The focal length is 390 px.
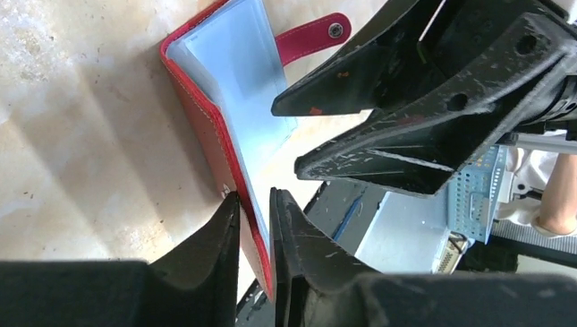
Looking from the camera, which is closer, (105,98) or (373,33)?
(105,98)

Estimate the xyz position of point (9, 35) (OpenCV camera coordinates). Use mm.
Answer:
(-94, -43, 120)

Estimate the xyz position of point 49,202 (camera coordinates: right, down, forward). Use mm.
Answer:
(-92, 15, 142)

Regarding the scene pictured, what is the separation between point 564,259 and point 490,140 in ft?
16.14

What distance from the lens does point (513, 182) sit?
4.690 ft

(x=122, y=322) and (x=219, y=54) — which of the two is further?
(x=219, y=54)

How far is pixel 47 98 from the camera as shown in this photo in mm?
135

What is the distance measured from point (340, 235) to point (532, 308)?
0.36m

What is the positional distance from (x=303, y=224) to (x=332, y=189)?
255mm

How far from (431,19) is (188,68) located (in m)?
0.13

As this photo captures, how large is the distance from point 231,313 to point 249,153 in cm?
16.0

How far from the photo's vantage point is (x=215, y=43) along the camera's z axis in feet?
0.63

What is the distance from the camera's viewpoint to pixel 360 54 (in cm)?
21.0

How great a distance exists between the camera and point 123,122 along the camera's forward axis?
0.538 ft

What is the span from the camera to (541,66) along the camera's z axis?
15.4 centimetres

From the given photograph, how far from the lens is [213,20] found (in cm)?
18.7

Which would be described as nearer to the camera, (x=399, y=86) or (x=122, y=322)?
(x=122, y=322)

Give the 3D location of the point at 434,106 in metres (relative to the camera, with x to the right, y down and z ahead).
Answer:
(0.064, -0.026, 0.175)

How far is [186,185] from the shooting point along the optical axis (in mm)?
204

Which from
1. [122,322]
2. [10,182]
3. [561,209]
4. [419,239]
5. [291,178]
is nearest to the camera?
[122,322]

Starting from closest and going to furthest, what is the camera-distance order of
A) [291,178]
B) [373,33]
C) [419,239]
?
[373,33] < [291,178] < [419,239]

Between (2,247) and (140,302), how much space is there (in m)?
0.13

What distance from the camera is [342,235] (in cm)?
39.1
